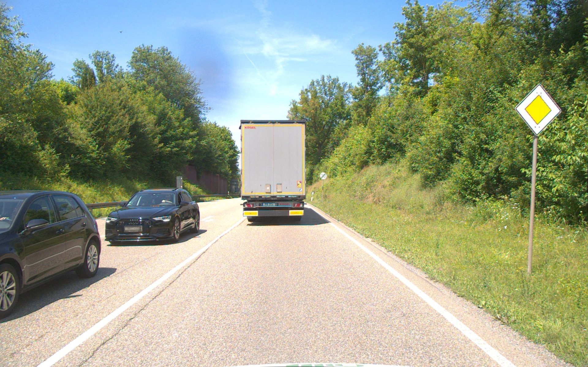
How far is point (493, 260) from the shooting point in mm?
8805

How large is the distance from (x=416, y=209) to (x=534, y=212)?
21.8 feet

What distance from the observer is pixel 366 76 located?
57557mm

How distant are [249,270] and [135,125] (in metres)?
43.2

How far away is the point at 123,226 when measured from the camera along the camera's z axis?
42.0ft

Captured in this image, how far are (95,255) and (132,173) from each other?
40.7 m

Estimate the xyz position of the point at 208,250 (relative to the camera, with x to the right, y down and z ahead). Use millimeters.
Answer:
(-2141, 1580, 11664)

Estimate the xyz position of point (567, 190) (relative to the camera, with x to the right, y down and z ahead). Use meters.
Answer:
(6.39, 0.23, 11.77)

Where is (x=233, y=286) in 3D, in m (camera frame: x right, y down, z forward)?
(-0.97, 1.50, 7.35)

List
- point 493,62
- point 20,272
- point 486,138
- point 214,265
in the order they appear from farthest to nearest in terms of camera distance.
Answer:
point 493,62, point 486,138, point 214,265, point 20,272

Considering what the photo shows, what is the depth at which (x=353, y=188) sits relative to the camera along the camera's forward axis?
112ft

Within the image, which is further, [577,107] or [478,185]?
[478,185]

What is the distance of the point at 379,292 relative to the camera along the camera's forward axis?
22.3 ft

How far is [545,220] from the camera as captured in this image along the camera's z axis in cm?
1223

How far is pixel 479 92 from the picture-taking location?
20.3 m

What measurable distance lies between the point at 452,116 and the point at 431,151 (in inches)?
70.6

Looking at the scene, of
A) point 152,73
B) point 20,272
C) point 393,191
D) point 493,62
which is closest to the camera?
point 20,272

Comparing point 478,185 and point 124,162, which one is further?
point 124,162

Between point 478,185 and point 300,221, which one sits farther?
point 300,221

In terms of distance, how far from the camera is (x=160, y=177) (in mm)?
57065

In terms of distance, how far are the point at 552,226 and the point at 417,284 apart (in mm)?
5769

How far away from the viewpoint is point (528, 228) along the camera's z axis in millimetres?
12513

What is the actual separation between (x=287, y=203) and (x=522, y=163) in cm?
842
